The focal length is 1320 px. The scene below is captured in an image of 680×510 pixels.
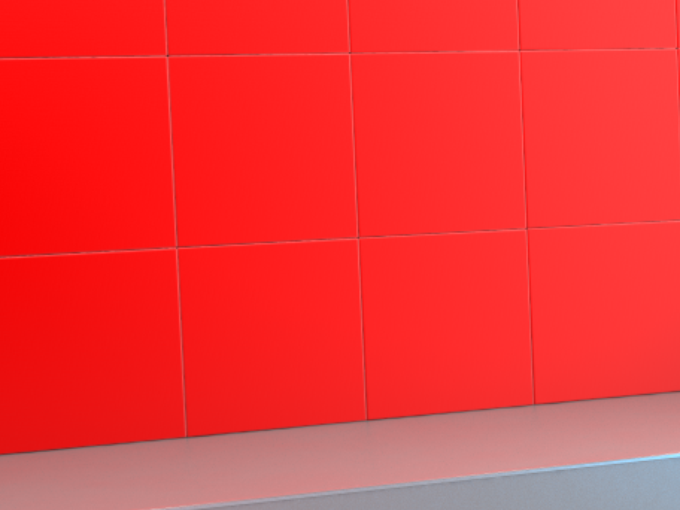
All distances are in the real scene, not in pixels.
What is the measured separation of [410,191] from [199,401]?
813mm

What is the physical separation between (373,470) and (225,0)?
131 centimetres

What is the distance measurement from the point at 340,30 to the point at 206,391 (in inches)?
40.6

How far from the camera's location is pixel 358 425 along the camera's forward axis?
3542 mm

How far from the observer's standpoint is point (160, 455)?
127 inches

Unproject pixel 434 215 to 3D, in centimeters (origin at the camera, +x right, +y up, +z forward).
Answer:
(26, 11, 366)

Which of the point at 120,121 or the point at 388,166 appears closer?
the point at 120,121

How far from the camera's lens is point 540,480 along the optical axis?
2.89m

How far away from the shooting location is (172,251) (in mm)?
3437

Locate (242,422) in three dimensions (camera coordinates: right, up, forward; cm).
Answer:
(-26, -45, 351)

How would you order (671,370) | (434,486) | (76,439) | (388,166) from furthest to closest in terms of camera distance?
(671,370) > (388,166) > (76,439) > (434,486)

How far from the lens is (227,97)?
137 inches

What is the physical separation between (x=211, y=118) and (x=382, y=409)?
3.01 feet

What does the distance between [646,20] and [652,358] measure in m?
0.98

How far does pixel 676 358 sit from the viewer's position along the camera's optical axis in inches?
153

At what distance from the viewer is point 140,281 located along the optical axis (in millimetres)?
3413

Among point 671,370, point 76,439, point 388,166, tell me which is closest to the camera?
point 76,439

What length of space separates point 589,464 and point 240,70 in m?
1.36

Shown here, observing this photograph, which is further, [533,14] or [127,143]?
[533,14]

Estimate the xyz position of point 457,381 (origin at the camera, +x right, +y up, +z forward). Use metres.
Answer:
(0.32, -0.35, 3.69)

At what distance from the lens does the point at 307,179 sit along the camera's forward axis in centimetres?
355

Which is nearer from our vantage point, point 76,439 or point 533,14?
point 76,439

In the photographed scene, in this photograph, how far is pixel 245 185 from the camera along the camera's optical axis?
349 cm
